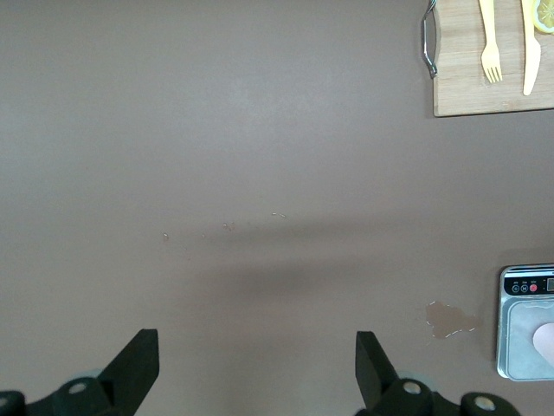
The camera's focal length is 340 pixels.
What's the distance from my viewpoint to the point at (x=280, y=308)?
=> Roughly 590mm
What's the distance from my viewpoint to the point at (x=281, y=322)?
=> Roughly 594mm
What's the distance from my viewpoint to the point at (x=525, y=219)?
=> Roughly 559mm
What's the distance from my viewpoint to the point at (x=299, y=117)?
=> Roughly 536mm
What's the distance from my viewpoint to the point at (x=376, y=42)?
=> Roughly 516mm
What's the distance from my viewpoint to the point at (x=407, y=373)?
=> Roughly 607mm
